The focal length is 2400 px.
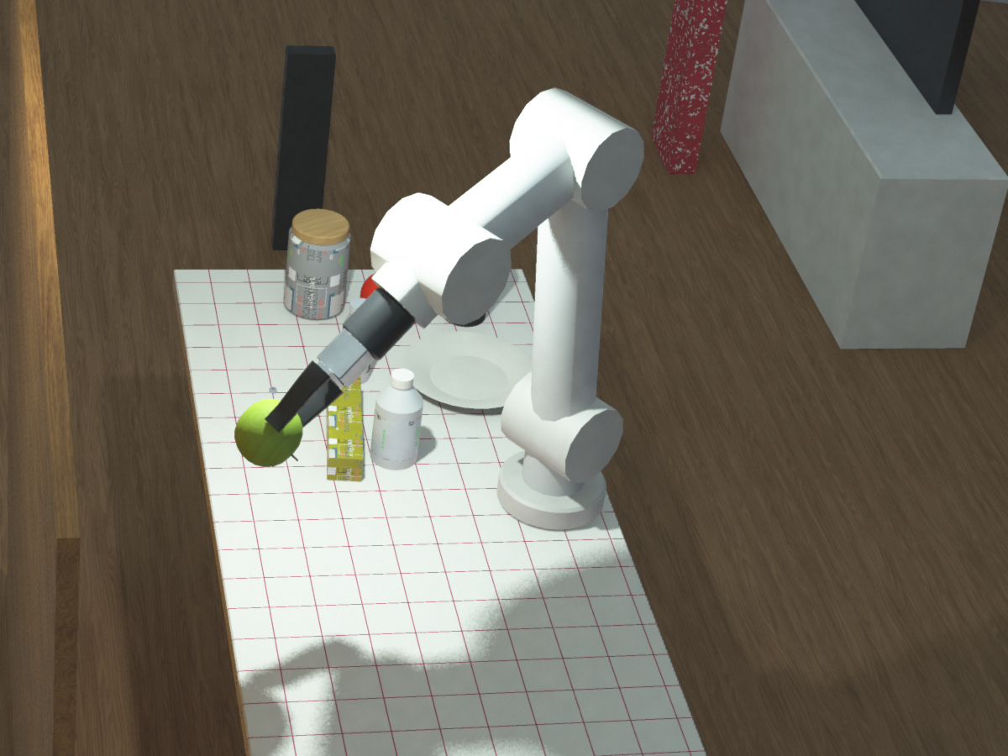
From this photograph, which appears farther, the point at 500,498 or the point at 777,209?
the point at 777,209

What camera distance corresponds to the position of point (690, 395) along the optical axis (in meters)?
4.547

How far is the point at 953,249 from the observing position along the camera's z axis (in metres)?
4.657

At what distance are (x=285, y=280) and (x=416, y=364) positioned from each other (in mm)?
248

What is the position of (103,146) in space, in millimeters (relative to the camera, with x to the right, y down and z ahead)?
(-846, -489, 5072)

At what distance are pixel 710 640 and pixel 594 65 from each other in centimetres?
209.5

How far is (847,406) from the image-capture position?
15.018ft

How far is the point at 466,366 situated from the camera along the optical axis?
3.405 metres

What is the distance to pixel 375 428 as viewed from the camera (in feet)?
10.397

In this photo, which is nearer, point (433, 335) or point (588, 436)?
point (588, 436)

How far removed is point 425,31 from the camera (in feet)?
18.762

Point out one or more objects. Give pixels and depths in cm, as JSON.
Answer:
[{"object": "plate", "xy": [466, 368], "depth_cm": 340.1}, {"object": "bottle", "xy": [396, 422], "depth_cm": 314.2}]

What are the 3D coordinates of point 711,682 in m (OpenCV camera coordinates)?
(0.334, 0.490, 3.857)

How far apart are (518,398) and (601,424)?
4.47 inches

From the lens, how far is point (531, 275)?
190.56 inches

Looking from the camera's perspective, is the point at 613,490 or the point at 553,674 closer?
the point at 553,674

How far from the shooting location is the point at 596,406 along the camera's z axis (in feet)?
10.022

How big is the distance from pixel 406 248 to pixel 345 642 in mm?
518
